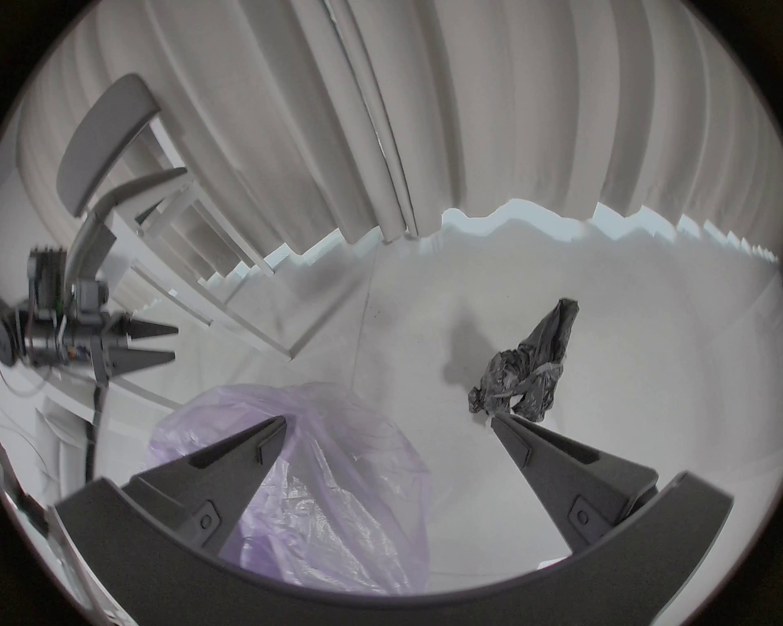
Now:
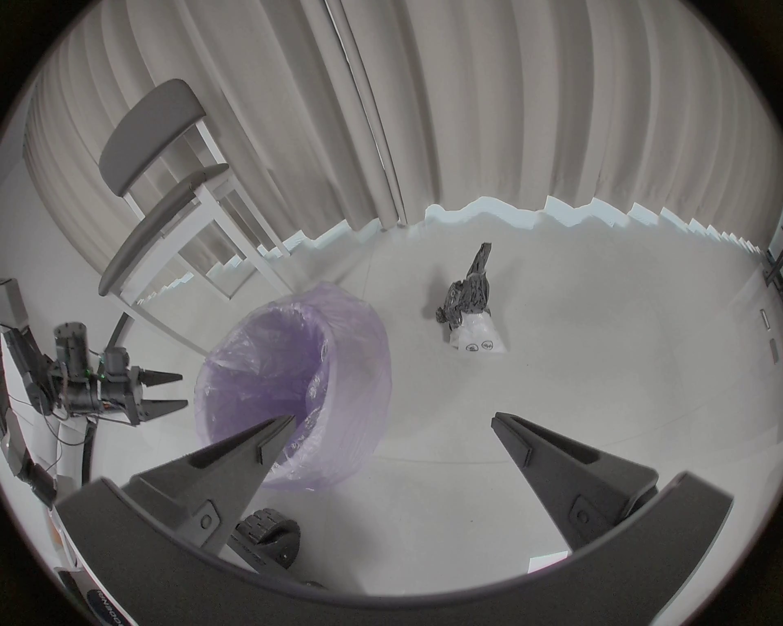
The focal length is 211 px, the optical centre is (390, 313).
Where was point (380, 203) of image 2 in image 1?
[382, 209]
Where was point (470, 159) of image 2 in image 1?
[504, 149]
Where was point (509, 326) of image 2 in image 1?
[562, 397]
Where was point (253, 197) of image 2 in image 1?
[226, 206]
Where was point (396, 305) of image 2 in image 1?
[405, 359]
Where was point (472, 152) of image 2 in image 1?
[505, 140]
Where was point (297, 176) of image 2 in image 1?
[273, 177]
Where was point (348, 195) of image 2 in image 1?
[339, 198]
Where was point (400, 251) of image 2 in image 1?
[409, 274]
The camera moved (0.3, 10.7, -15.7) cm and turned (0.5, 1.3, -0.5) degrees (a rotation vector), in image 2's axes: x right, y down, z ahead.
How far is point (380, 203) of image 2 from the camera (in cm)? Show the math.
In image 1: (382, 209)
Lens distortion: small
Without the rotation = (382, 209) rotated by (-0.5, -1.3, 0.5) degrees = (378, 211)
Disparity in y = 211 - 203 = 8 px, too small to triangulate
Depth by eye ≈ 62.2 cm
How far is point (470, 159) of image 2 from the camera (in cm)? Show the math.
In image 1: (504, 149)
Lens distortion: too large to triangulate
Depth by eye ≈ 51.8 cm
